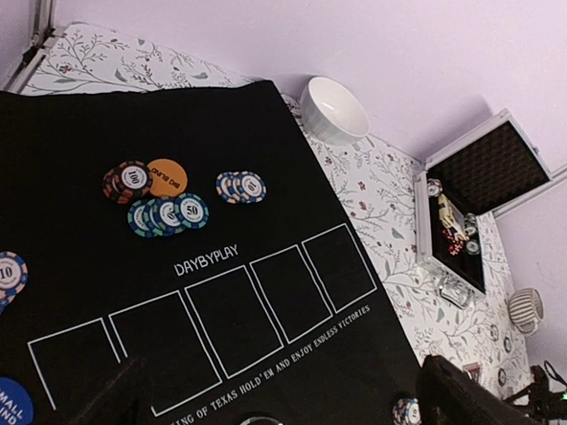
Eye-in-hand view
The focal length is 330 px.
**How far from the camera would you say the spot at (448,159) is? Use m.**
The distance between the lens and the spot at (448,159) is 0.579 meters.

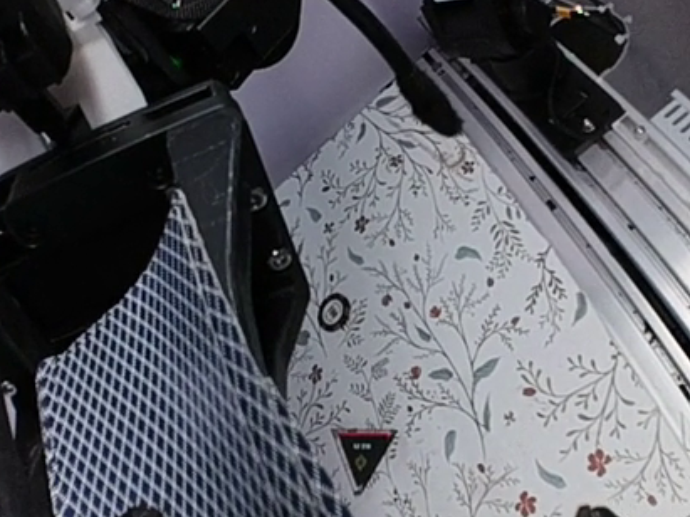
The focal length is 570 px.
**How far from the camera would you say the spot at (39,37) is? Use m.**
The distance between the lens and the spot at (39,37) is 0.110 meters.

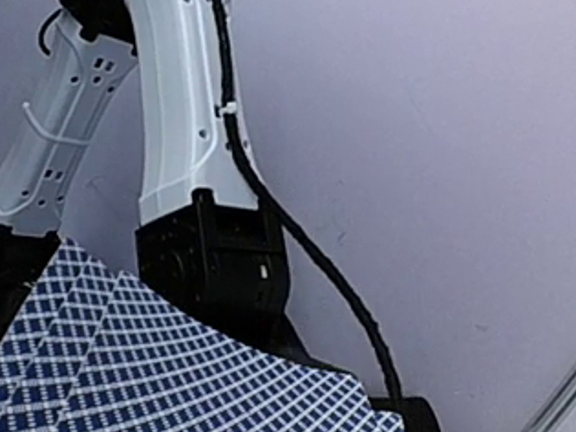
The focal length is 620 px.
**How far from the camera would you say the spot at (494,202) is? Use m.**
The distance between the lens and the spot at (494,202) is 0.776 meters.

